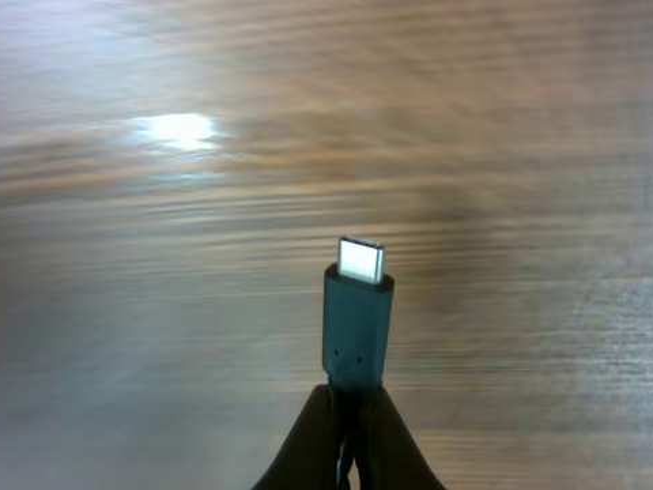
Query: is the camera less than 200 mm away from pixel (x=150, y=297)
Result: yes
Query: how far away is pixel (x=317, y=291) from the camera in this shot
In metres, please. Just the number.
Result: 0.114
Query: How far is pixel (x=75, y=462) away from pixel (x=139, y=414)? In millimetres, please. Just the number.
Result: 36
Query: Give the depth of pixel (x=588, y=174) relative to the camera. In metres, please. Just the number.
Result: 0.093
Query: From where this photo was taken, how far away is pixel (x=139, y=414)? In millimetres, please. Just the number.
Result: 139
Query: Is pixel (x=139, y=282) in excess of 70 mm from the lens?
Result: yes
